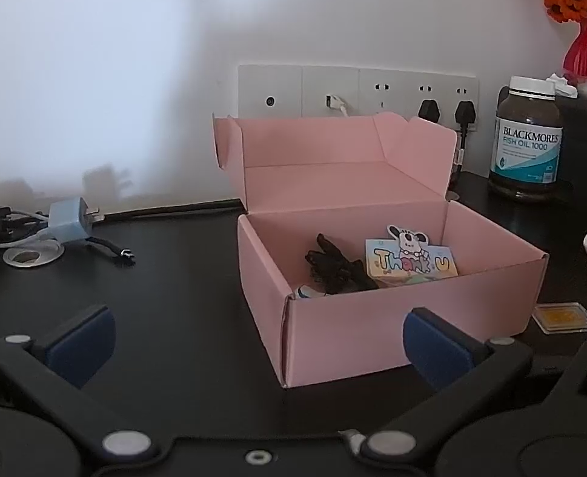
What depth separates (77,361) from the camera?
0.10 m

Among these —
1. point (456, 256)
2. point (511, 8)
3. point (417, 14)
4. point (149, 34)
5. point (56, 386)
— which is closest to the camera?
point (56, 386)

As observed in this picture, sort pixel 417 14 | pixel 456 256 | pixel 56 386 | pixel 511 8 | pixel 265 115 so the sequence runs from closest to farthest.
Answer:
pixel 56 386
pixel 456 256
pixel 265 115
pixel 417 14
pixel 511 8

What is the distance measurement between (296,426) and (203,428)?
0.04 metres

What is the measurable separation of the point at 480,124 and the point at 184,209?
51.4cm

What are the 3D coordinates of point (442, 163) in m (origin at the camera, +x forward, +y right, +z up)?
(0.367, 0.127, 0.062)

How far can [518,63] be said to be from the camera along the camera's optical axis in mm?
722

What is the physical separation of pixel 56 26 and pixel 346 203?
0.35 meters

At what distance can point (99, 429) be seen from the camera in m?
0.06

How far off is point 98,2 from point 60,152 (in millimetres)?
169

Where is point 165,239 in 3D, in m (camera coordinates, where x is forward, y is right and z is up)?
(0.410, -0.119, -0.002)

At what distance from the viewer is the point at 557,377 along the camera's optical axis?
0.08 meters

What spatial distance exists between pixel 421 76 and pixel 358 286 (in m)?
0.44

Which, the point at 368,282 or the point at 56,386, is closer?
the point at 56,386

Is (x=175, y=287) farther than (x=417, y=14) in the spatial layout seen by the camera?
No

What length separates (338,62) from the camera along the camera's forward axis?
0.56 m

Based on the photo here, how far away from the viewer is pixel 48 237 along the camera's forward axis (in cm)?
36.8

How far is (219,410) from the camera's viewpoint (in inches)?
8.44

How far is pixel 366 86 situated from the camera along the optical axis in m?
0.58

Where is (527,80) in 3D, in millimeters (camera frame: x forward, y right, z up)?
(516, 315, 200)

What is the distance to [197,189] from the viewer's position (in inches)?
20.66

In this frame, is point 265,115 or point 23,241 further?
point 265,115

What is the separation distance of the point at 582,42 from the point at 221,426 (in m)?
0.85
